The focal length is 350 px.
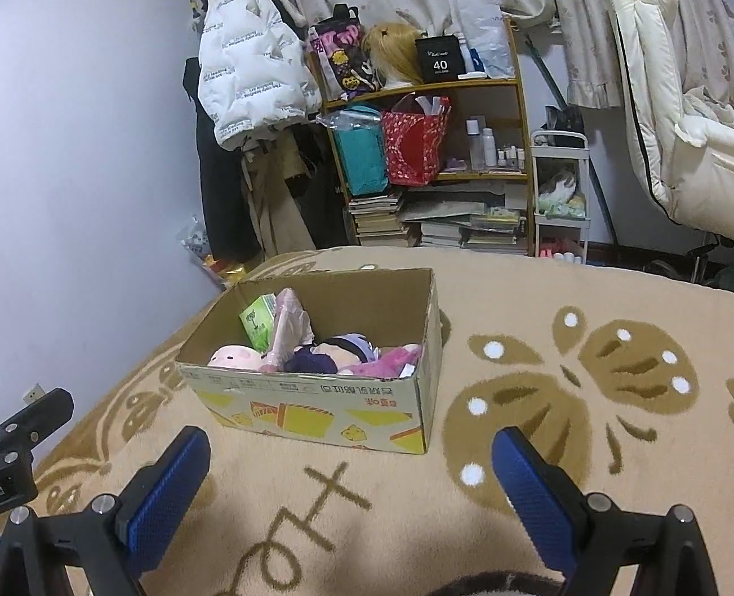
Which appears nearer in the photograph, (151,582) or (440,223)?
(151,582)

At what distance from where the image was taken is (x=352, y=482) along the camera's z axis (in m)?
0.284

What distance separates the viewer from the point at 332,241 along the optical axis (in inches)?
56.88

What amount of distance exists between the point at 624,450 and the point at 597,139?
126.8 centimetres

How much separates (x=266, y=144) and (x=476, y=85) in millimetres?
757

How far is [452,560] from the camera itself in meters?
0.205

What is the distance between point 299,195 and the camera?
4.297ft

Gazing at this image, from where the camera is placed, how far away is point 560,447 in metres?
0.264

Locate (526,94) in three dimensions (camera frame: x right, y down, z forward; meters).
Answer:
(0.613, -0.789, 1.063)

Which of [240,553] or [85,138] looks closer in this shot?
[240,553]

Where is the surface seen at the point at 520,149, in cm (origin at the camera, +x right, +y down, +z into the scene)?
(52.8, -51.9, 104.1)

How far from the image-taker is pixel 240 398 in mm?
308

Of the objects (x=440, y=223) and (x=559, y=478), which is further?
(x=440, y=223)

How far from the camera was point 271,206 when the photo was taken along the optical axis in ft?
4.171

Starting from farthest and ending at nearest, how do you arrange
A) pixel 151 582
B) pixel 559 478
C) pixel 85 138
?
pixel 85 138
pixel 151 582
pixel 559 478

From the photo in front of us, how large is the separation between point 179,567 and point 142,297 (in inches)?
47.74

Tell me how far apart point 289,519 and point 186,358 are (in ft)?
0.635

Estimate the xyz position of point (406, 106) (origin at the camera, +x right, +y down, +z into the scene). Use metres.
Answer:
(0.131, -0.620, 0.996)

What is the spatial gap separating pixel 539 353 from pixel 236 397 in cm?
33.4

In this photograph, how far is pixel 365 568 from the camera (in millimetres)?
211

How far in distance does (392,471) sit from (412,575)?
102mm

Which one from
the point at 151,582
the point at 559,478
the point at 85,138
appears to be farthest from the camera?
the point at 85,138

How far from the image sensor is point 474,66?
0.915 meters
